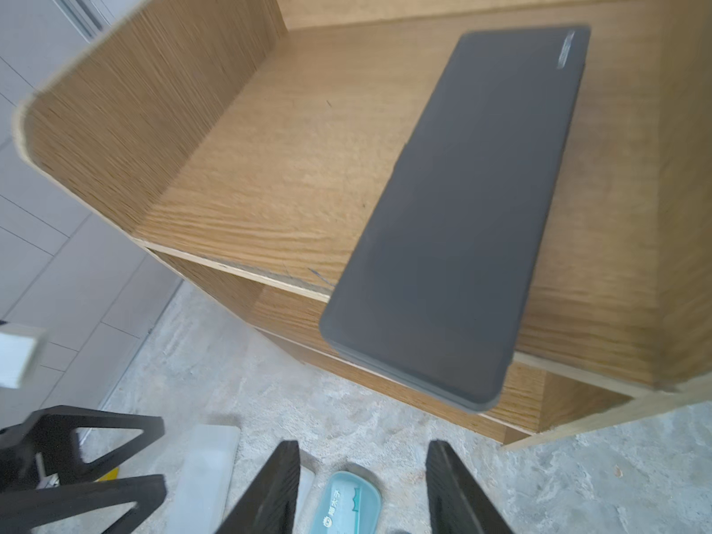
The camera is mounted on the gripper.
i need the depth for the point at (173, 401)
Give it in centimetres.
53.3 centimetres.
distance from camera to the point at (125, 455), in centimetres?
26.6 centimetres.
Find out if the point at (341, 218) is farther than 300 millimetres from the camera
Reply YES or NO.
NO.
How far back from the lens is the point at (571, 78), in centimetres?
14.6 centimetres.
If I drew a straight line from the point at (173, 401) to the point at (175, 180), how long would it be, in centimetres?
44.5 centimetres.
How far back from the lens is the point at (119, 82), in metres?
0.204 metres.
